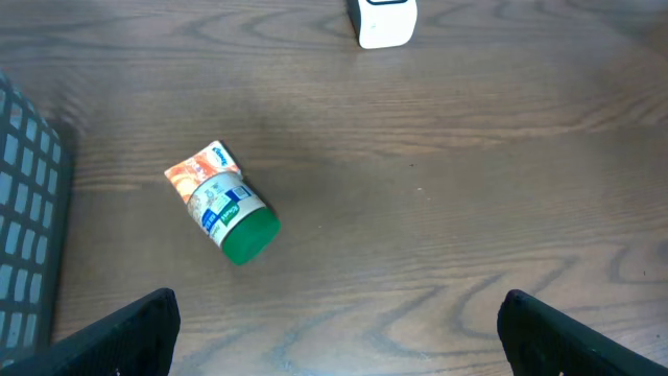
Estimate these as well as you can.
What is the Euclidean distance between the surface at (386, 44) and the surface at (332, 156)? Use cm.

roughly 22.0 centimetres

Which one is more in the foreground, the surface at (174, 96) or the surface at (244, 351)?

the surface at (244, 351)

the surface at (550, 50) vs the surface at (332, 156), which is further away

the surface at (550, 50)

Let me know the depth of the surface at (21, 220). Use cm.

roughly 29.7 centimetres

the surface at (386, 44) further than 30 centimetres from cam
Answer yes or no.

yes

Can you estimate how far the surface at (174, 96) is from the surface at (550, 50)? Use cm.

roughly 62.8 centimetres

